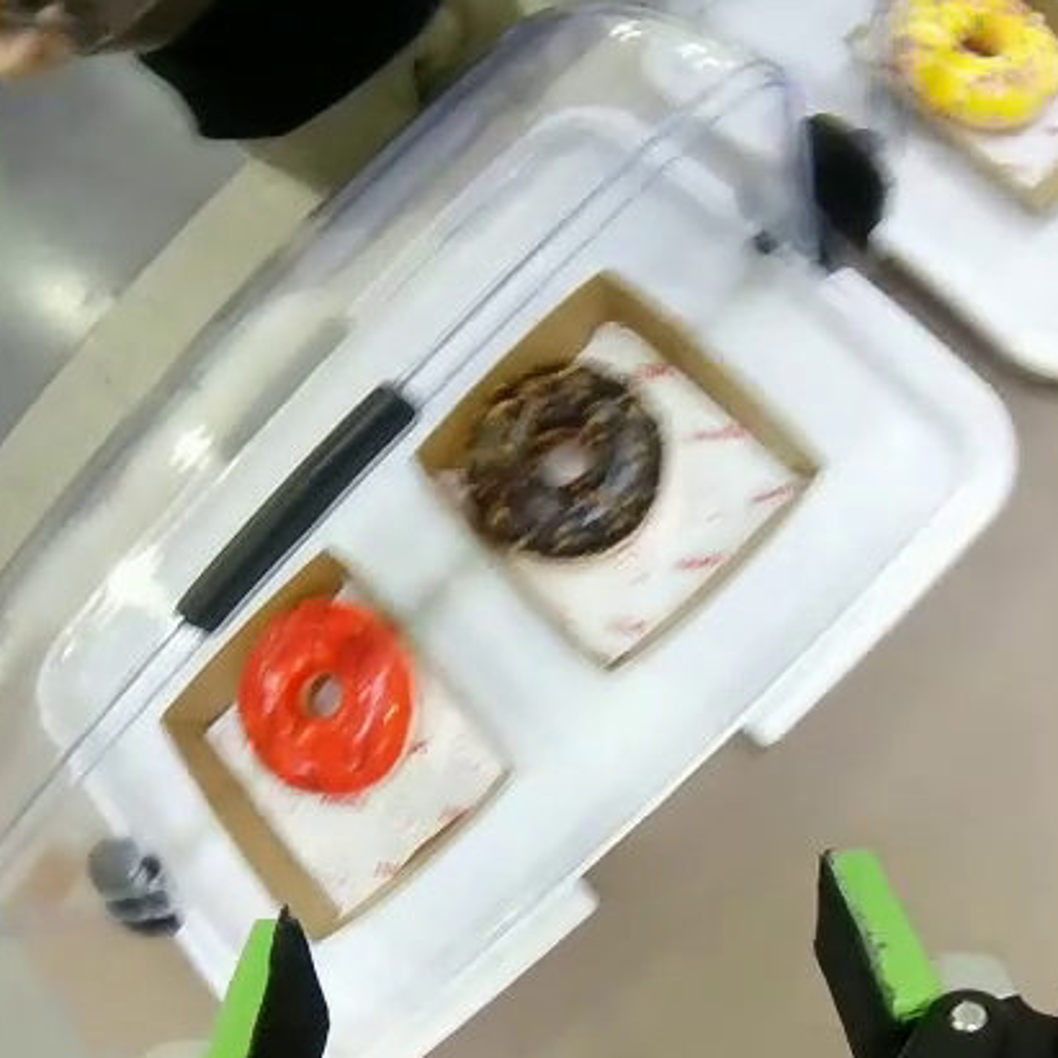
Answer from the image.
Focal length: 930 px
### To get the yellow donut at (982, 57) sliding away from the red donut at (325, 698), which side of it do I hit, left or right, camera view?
Left.

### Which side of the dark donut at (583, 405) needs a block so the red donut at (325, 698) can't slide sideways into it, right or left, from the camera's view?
Left.

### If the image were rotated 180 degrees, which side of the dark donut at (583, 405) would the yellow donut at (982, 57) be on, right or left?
Left.

